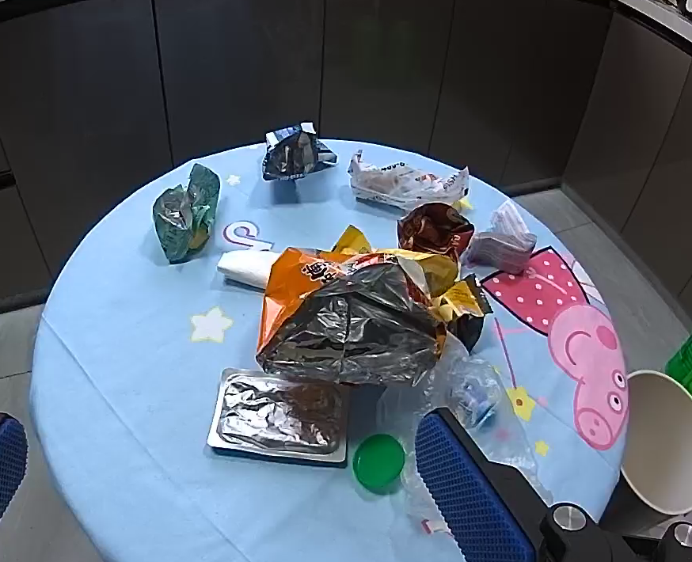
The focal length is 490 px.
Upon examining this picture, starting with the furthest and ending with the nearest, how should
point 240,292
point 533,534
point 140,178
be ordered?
point 140,178, point 240,292, point 533,534

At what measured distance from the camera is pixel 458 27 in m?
1.042

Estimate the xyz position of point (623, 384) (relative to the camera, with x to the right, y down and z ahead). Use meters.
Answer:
(0.277, 0.095, 0.412)

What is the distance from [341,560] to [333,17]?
0.944 m

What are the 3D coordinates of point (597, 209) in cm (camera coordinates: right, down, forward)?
(92.1, -24.9, 157.5)

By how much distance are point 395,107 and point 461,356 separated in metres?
0.903

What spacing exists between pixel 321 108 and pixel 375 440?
0.865m

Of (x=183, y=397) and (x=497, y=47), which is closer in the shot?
(x=183, y=397)

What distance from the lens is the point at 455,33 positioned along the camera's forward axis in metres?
1.051

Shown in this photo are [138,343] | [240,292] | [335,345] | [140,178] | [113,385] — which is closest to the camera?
[335,345]

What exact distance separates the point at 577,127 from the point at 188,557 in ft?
5.654

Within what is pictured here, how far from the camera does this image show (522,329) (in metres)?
0.442

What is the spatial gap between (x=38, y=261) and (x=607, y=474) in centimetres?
113.3

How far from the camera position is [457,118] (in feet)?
4.094

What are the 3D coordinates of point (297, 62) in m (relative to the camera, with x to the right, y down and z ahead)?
(-0.082, -0.451, 0.933)

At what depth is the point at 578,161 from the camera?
1.597 metres

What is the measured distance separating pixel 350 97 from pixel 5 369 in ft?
3.340

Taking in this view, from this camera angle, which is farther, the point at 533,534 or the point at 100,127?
the point at 100,127

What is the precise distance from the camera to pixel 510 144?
1.426 metres

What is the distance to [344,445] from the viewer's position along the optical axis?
0.336 m

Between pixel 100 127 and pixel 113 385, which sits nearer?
pixel 113 385

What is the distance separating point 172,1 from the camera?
728mm

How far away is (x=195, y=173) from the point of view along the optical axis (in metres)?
0.454
